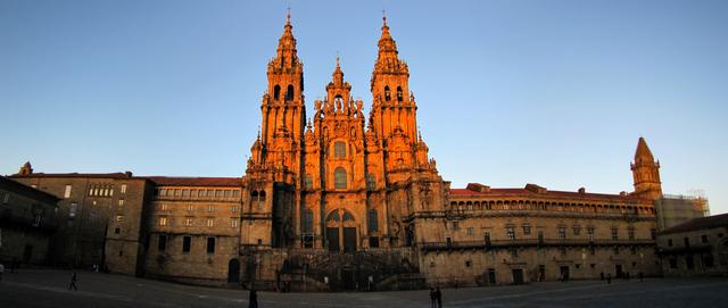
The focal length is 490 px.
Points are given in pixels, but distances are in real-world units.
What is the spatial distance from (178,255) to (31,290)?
31402 millimetres

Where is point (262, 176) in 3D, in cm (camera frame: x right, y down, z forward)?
(-1392, 311, 6694)

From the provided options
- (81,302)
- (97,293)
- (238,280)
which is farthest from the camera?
(238,280)

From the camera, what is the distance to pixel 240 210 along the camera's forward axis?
64.5 metres

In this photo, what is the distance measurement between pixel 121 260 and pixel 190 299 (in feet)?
78.8

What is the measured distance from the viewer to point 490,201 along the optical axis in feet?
217

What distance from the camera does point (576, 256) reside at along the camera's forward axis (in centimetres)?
6631

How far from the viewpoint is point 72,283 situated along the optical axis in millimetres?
34250

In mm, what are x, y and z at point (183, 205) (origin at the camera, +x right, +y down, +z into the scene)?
(-23497, 6671, 63812)

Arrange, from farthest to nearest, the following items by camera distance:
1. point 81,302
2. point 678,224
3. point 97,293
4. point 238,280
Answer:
point 678,224 > point 238,280 > point 97,293 > point 81,302

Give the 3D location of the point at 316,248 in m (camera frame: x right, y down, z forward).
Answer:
(-6.28, 12.56, 65.12)

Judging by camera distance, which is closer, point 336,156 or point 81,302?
point 81,302

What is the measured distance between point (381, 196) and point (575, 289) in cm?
3068

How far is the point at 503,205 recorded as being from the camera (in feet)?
217

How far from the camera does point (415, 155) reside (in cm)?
7494

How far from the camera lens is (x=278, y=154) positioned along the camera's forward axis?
72.6 metres

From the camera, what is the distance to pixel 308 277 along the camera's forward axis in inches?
2221

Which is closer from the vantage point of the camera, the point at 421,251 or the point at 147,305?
the point at 147,305

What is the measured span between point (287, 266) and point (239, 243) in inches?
287

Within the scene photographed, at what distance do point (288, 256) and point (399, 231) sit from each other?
17.0 m

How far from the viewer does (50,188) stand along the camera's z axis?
200ft

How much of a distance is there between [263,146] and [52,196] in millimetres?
27306
